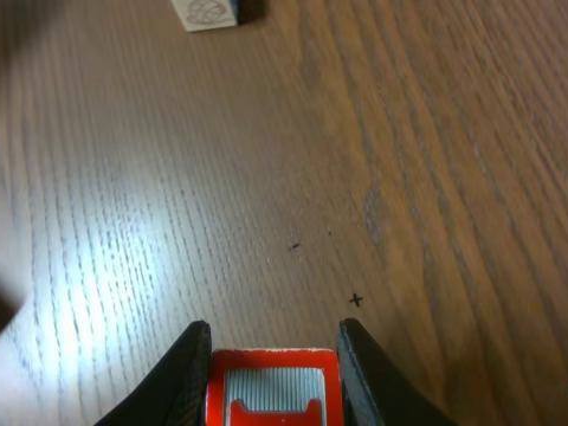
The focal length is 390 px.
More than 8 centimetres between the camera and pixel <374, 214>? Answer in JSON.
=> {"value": true}
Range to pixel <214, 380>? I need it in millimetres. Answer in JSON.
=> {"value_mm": 82}
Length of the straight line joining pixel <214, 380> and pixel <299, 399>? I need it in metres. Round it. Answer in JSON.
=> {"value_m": 0.02}
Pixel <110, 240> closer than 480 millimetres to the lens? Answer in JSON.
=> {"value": true}
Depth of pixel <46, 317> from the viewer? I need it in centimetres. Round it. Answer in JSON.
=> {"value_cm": 19}
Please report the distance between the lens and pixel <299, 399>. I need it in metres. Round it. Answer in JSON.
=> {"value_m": 0.08}
